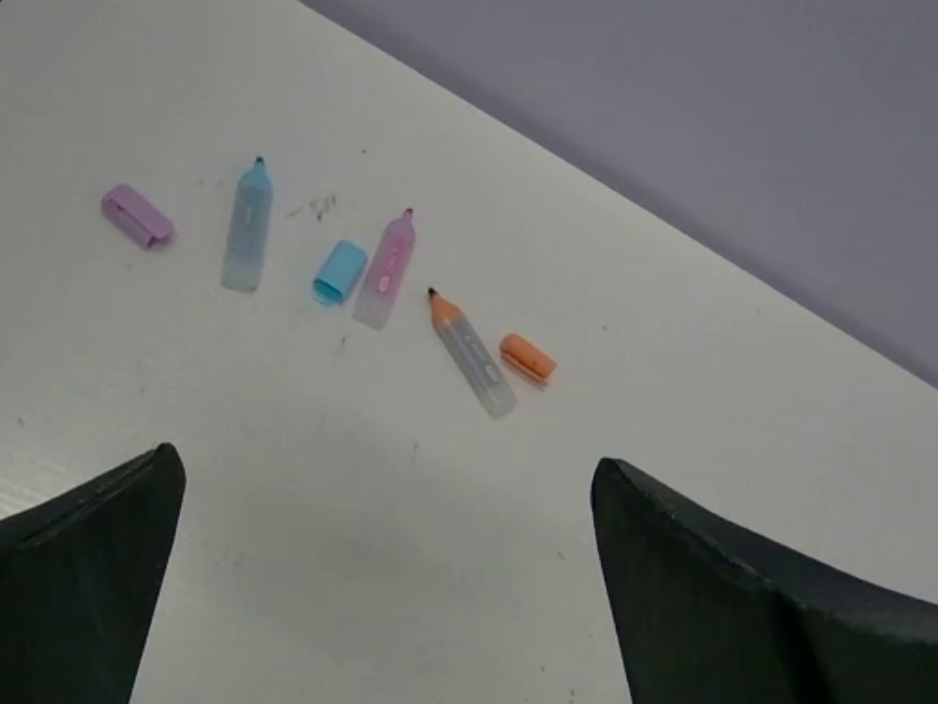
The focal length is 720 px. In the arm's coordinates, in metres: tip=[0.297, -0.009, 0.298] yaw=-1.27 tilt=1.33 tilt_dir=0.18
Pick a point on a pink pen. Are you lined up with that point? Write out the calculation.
Pink pen: at (383, 281)
Where the gripper would land, going straight down: (186, 615)
Offset right in the image ≈ 0.100 m
Offset up in the image ≈ 0.228 m
Image right, in the arm's axes = (cos(yaw), sin(yaw)) = (cos(-1.27), sin(-1.27)) = (0.296, -0.955)
Image up, in the arm's axes = (-sin(yaw), cos(yaw)) = (0.955, 0.296)
Move = offset right · image right + offset up · image up = 0.100 · (0.296, -0.955) + 0.228 · (0.955, 0.296) = (0.247, -0.028) m
Target = tip + move = (0.297, -0.009) + (0.247, -0.028) = (0.544, -0.037) m
Distance to move = √(0.247² + (-0.028)²) = 0.249 m
Lined up (within 0.02 m)? 0.249 ≥ 0.02, so no
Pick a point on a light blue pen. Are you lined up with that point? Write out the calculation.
Light blue pen: at (253, 197)
Where the gripper would land, going straight down: (186, 615)
Offset right in the image ≈ 0.006 m
Offset up in the image ≈ 0.276 m
Image right, in the arm's axes = (cos(yaw), sin(yaw)) = (cos(-1.27), sin(-1.27)) = (0.296, -0.955)
Image up, in the arm's axes = (-sin(yaw), cos(yaw)) = (0.955, 0.296)
Move = offset right · image right + offset up · image up = 0.006 · (0.296, -0.955) + 0.276 · (0.955, 0.296) = (0.265, 0.076) m
Target = tip + move = (0.297, -0.009) + (0.265, 0.076) = (0.562, 0.067) m
Distance to move = √(0.265² + 0.076²) = 0.276 m
Lined up (within 0.02 m)? 0.276 ≥ 0.02, so no
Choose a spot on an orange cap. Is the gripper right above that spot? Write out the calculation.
Orange cap: at (521, 354)
Where the gripper would land, going straight down: (186, 615)
Offset right in the image ≈ 0.206 m
Offset up in the image ≈ 0.191 m
Image right, in the arm's axes = (cos(yaw), sin(yaw)) = (cos(-1.27), sin(-1.27)) = (0.296, -0.955)
Image up, in the arm's axes = (-sin(yaw), cos(yaw)) = (0.955, 0.296)
Move = offset right · image right + offset up · image up = 0.206 · (0.296, -0.955) + 0.191 · (0.955, 0.296) = (0.243, -0.140) m
Target = tip + move = (0.297, -0.009) + (0.243, -0.140) = (0.540, -0.149) m
Distance to move = √(0.243² + (-0.140)²) = 0.280 m
Lined up (within 0.02 m)? 0.280 ≥ 0.02, so no
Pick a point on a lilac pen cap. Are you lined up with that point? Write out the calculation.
Lilac pen cap: at (130, 211)
Where the gripper would land, going straight down: (186, 615)
Offset right in the image ≈ -0.069 m
Offset up in the image ≈ 0.233 m
Image right, in the arm's axes = (cos(yaw), sin(yaw)) = (cos(-1.27), sin(-1.27)) = (0.296, -0.955)
Image up, in the arm's axes = (-sin(yaw), cos(yaw)) = (0.955, 0.296)
Move = offset right · image right + offset up · image up = -0.069 · (0.296, -0.955) + 0.233 · (0.955, 0.296) = (0.202, 0.135) m
Target = tip + move = (0.297, -0.009) + (0.202, 0.135) = (0.499, 0.126) m
Distance to move = √(0.202² + 0.135²) = 0.243 m
Lined up (within 0.02 m)? 0.243 ≥ 0.02, so no
